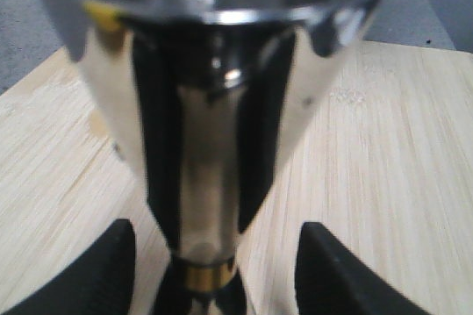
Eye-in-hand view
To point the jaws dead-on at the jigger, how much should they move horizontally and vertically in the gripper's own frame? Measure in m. 0.002 m to the left; 0.063 m up
